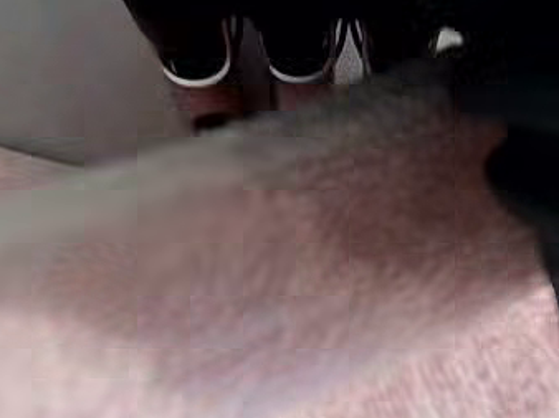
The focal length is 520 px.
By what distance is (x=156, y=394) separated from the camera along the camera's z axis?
0.092 meters

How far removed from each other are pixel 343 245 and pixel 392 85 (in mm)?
28

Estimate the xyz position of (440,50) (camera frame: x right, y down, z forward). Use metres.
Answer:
(0.027, -0.027, 0.087)

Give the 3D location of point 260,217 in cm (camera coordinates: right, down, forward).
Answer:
(-0.3, 0.1, 8.7)

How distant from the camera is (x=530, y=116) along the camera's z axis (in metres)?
0.060

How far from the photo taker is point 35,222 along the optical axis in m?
0.089

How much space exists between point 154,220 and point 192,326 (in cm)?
1.9

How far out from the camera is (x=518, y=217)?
0.070 m

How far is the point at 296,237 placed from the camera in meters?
0.087

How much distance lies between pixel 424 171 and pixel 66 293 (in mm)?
62

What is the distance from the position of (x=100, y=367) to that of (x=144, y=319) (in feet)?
0.036

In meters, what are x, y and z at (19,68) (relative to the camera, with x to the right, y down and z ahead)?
(-0.077, -0.042, 0.176)

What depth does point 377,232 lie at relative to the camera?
0.089 meters

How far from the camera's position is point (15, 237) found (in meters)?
0.089

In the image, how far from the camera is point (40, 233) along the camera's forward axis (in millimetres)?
88

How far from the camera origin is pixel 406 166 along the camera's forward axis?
8.5 centimetres

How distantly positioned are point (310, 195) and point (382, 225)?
1.4 centimetres

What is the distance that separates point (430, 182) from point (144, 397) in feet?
0.203
